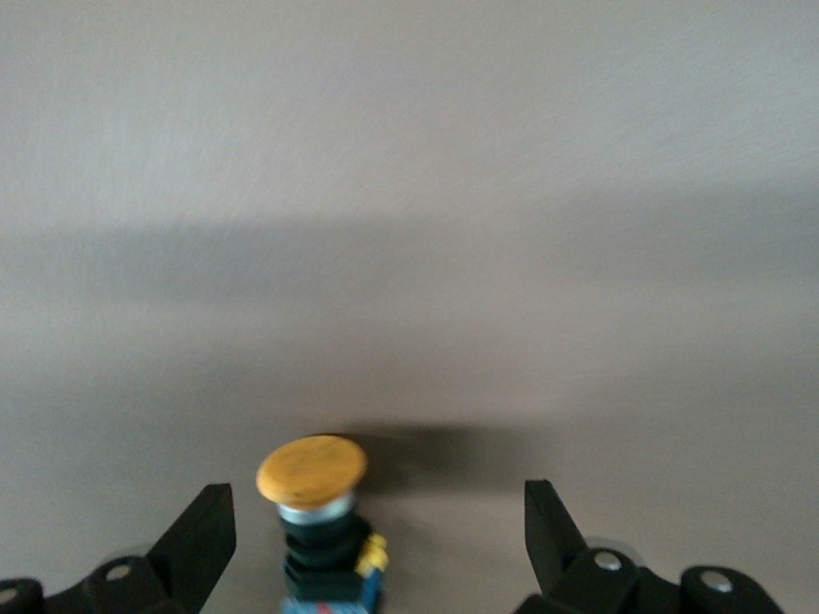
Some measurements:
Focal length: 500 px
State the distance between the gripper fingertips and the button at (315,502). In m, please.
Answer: 0.026
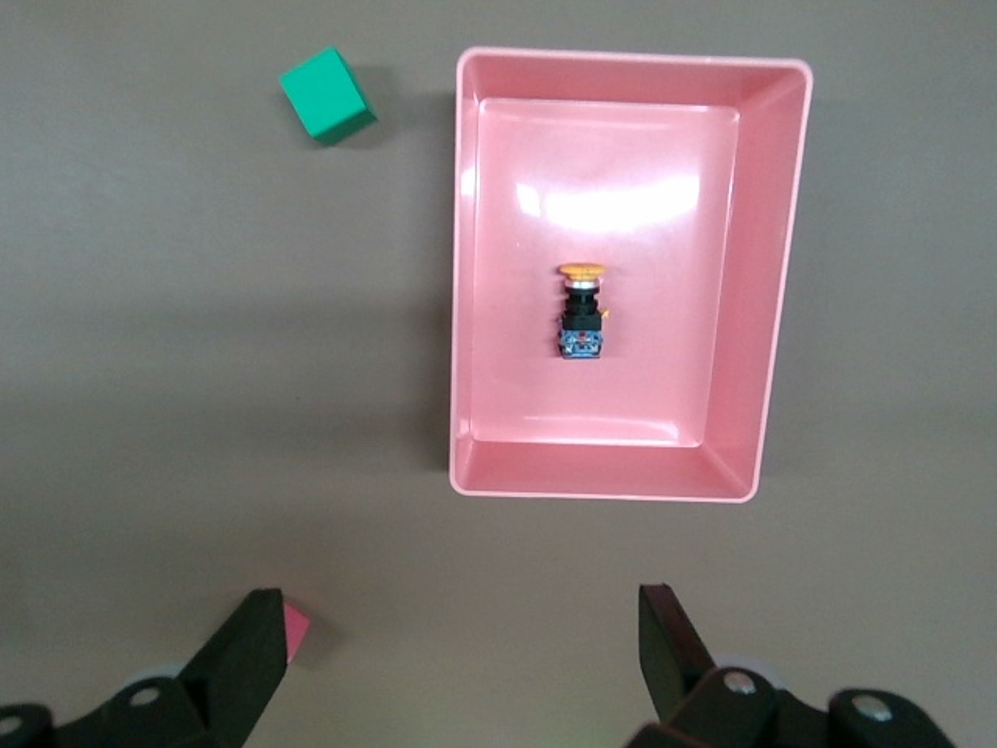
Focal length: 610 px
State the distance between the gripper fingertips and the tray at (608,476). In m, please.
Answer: 0.356
